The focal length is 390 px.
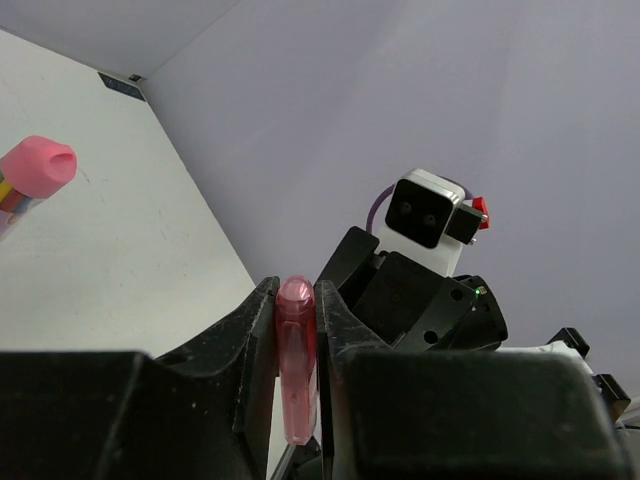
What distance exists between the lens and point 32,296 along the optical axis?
1.197ft

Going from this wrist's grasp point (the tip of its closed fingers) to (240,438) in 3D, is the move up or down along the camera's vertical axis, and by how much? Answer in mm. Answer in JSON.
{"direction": "down", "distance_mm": 17}

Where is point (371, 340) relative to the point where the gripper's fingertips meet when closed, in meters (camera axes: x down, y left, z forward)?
(0.005, -0.018, -0.062)

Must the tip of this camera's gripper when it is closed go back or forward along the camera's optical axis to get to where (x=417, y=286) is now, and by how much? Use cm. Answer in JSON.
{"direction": "forward", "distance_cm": 9.3}

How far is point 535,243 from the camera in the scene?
0.697m

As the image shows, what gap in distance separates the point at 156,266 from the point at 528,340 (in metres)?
0.658

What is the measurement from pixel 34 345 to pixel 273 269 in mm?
507

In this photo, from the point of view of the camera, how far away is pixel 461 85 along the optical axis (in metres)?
0.694

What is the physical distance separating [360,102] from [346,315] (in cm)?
70.2

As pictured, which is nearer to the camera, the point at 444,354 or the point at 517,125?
the point at 444,354

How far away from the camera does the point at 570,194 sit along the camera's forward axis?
26.47 inches

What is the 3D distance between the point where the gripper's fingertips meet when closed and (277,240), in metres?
0.666

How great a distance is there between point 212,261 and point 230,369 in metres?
0.638

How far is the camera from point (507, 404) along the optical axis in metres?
0.032

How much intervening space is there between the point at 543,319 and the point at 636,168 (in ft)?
0.967

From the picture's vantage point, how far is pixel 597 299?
0.684 metres

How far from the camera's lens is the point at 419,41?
2.304 ft

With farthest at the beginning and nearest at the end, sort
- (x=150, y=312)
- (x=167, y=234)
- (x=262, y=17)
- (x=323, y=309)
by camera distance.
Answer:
(x=262, y=17) → (x=167, y=234) → (x=150, y=312) → (x=323, y=309)

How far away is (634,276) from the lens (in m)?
0.665

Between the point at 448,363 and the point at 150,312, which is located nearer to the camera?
the point at 448,363

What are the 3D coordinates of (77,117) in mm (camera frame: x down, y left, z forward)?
(-182, 340, 562)

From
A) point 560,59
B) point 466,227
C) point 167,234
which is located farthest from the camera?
point 560,59

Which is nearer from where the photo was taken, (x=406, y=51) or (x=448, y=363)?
(x=448, y=363)

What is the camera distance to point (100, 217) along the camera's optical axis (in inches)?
19.63

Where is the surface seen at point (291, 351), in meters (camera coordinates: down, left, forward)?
(0.037, 0.007, 0.135)

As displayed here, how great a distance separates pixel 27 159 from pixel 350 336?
0.307 metres

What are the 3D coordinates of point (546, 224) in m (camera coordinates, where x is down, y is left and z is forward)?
(-0.034, -0.414, 0.689)
